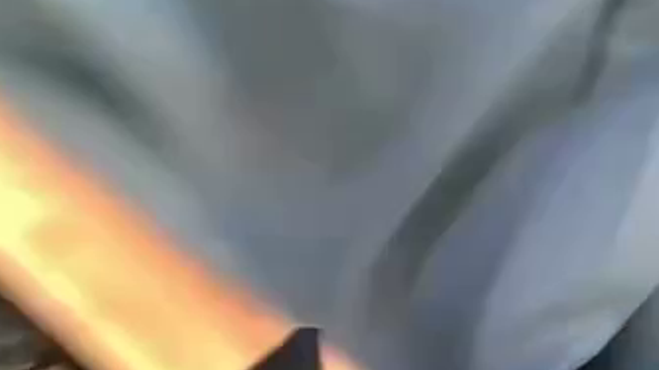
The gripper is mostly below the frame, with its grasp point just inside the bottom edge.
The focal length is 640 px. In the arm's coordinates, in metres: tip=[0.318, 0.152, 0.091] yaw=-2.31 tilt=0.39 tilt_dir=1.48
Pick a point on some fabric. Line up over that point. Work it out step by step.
Fabric: pixel (406, 86)
Where the gripper would land: (498, 131)
Error right in the picture: about -0.026 m
Error up in the picture: about 0.013 m
Picture right, in the arm's axes = (cos(yaw), sin(yaw)) = (cos(-2.31), sin(-2.31)) = (-0.674, -0.739)
Picture up, in the arm's axes = (-sin(yaw), cos(yaw)) = (0.739, -0.674)
Move = error right * picture right + error up * picture up = -0.026 * (-0.674, -0.739) + 0.013 * (0.739, -0.674) = (0.027, 0.010) m
Goal = tip + move = (0.318, 0.152) + (0.027, 0.010) = (0.345, 0.162) m
Distance to move = sqrt(0.027^2 + 0.010^2) = 0.029 m
Lined up before moving (within 0.02 m)? 0.029 >= 0.02, so no
